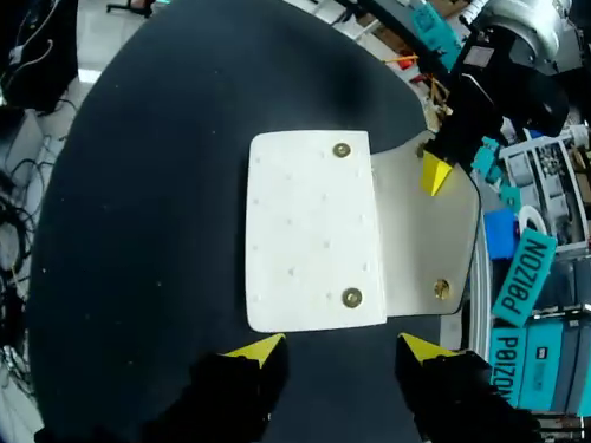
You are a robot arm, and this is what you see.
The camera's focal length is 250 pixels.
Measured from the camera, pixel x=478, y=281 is 74.2 centimetres away.
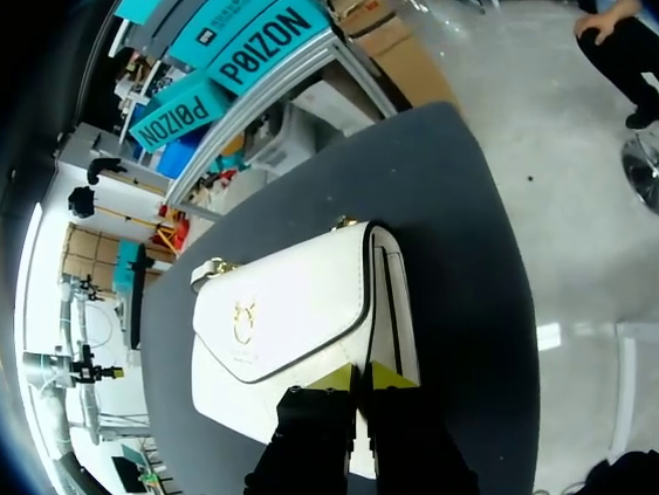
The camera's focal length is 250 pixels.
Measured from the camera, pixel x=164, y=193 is 306.1 centimetres away.
